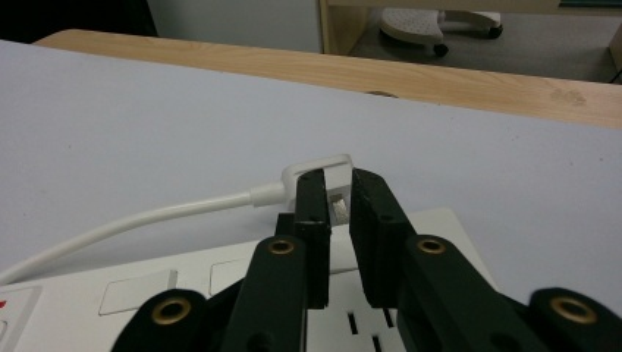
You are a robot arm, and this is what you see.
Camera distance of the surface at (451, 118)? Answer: 8.9 inches
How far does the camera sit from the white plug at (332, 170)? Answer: 6.0 inches
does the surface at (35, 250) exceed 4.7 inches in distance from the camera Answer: Yes
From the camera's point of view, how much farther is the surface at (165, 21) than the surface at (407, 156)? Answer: 49.5 inches
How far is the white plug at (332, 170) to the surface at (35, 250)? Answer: 6.8 inches
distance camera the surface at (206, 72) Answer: 12.3 inches
